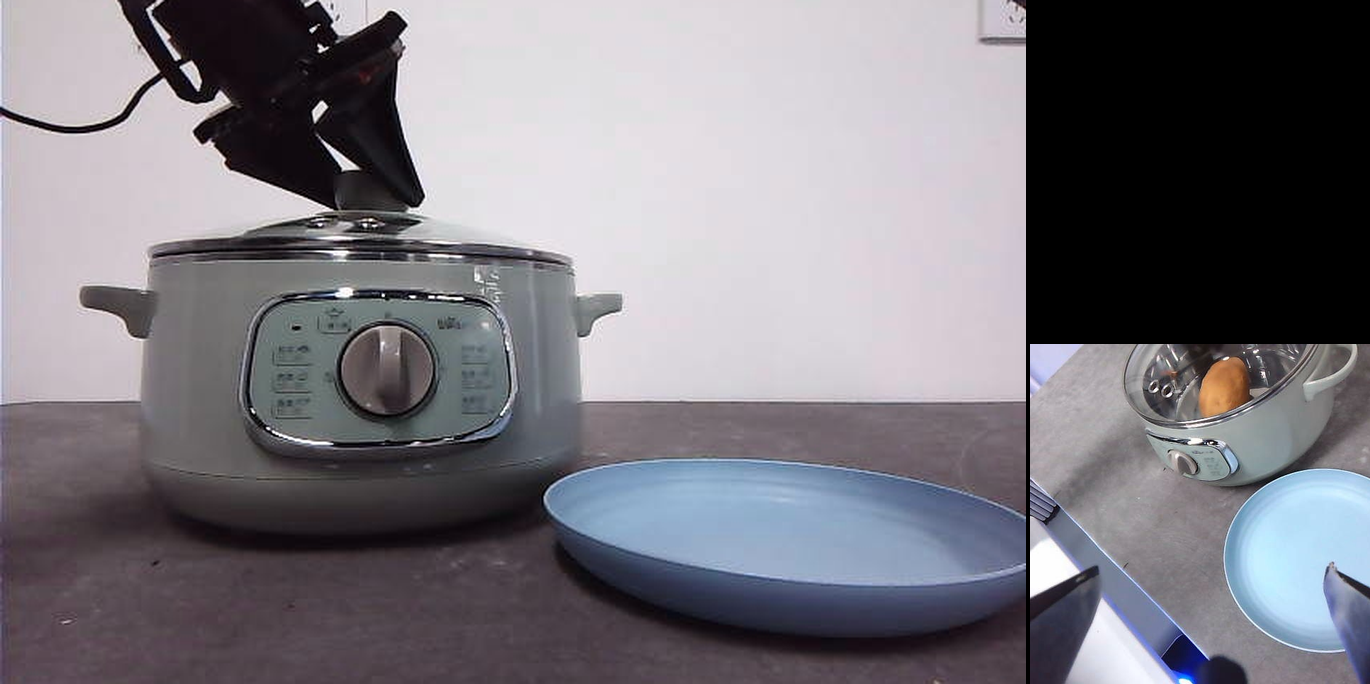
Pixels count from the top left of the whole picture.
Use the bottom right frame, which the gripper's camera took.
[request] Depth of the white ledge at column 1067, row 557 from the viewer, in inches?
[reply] about 19.6 in
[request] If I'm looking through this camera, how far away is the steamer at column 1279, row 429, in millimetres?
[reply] about 334 mm
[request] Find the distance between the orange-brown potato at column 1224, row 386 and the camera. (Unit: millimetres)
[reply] about 377 mm
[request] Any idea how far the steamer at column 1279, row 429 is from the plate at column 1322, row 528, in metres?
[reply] about 0.121 m
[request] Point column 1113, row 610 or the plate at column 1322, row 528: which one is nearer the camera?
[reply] the plate at column 1322, row 528
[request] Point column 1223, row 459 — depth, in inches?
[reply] about 13.7 in
